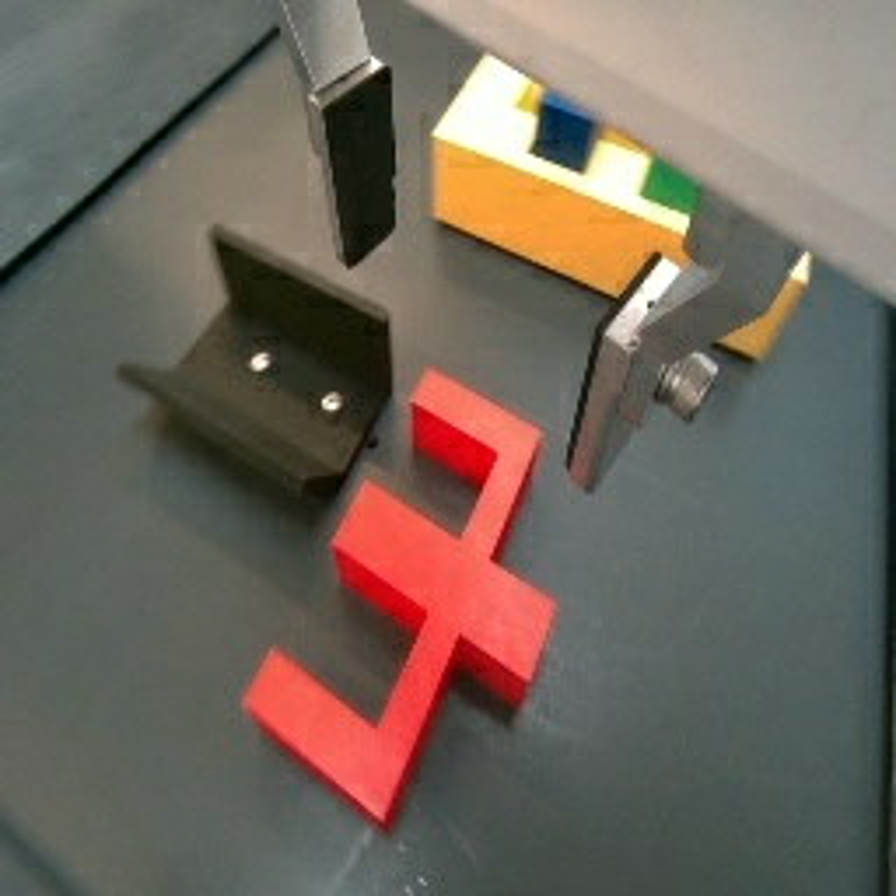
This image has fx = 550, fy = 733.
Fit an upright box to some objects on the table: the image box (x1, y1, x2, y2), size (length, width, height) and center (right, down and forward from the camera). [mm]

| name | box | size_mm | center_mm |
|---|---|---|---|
| red plastic block | [245, 371, 553, 822] | [153, 99, 30] | [-4, 52, 258] |
| black angled bracket | [119, 228, 392, 494] | [118, 86, 47] | [-102, -30, 300] |

